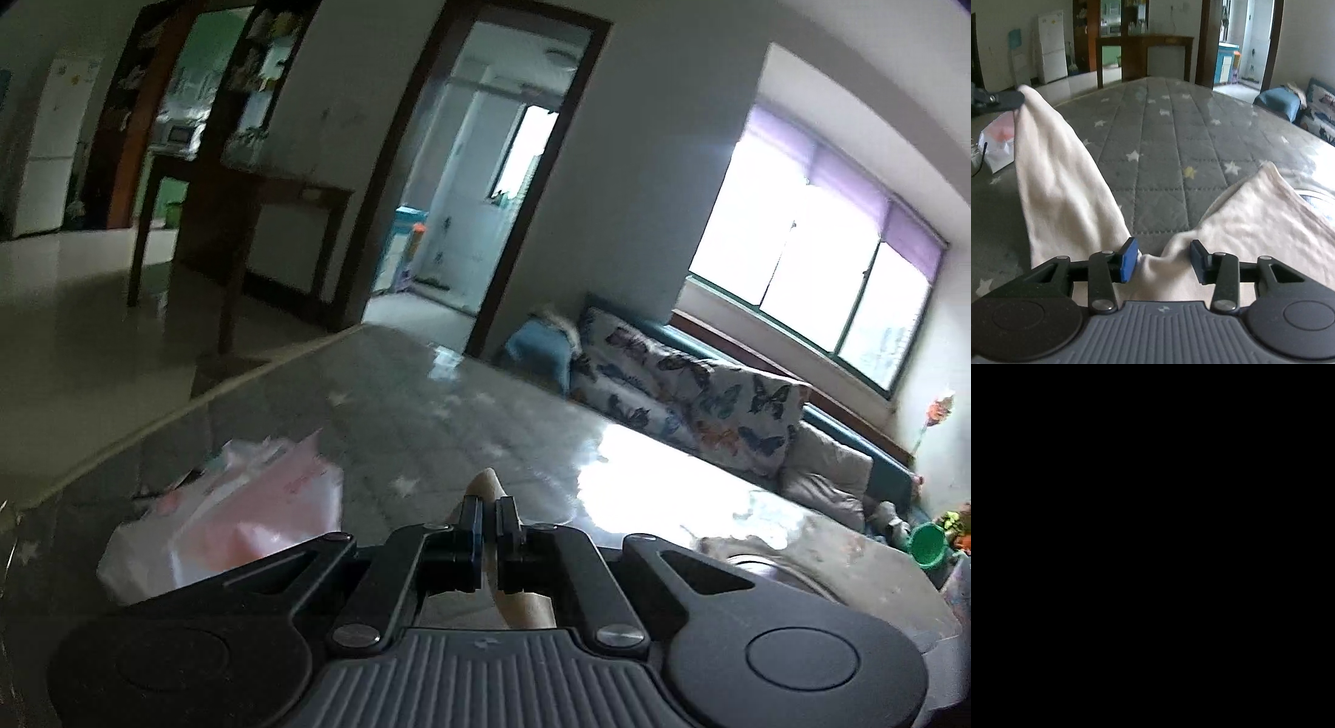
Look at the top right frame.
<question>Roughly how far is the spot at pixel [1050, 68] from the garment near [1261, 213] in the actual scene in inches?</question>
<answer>164.7 inches</answer>
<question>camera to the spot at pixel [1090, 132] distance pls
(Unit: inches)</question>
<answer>13.0 inches</answer>
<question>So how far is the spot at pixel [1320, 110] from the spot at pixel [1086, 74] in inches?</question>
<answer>152.5 inches</answer>
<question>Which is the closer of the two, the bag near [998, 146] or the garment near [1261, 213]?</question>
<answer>the garment</answer>
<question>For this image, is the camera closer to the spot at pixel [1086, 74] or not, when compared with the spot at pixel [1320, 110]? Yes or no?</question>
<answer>no</answer>
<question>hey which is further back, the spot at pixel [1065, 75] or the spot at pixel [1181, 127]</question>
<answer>the spot at pixel [1065, 75]</answer>
